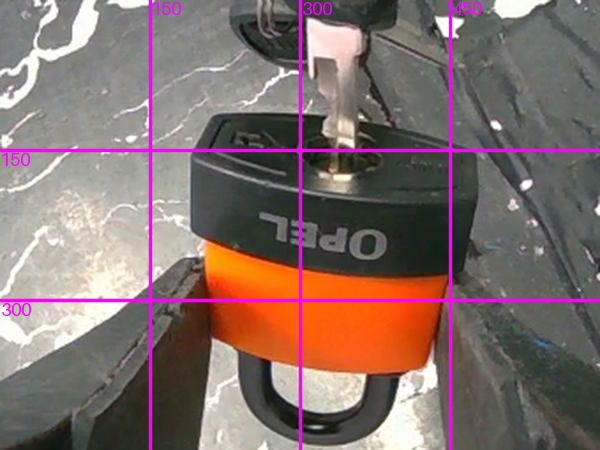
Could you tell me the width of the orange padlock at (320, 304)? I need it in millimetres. 40 millimetres
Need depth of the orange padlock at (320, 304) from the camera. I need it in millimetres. 125 millimetres
